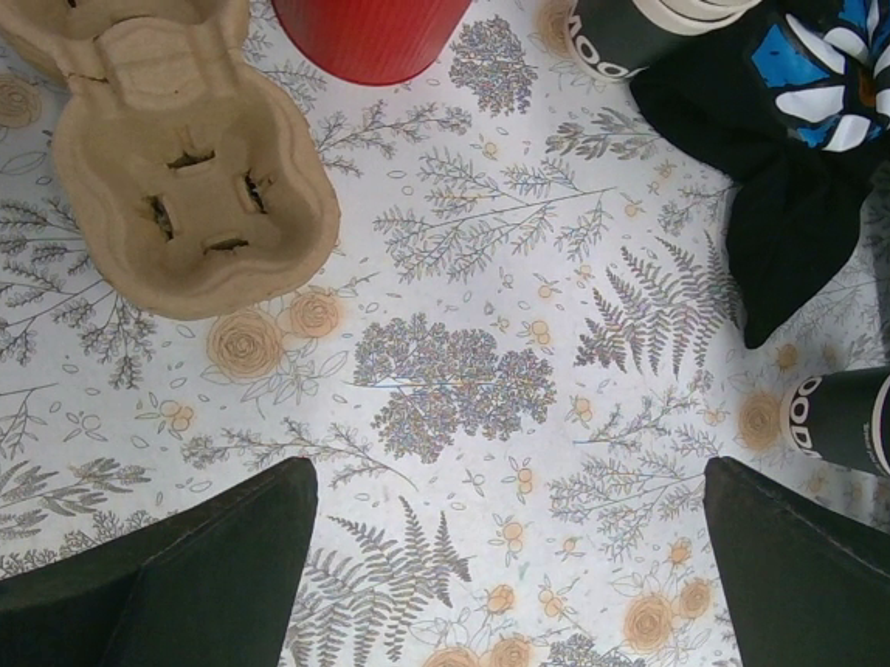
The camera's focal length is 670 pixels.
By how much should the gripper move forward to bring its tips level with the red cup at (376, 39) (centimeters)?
27.4 centimeters
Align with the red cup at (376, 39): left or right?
left
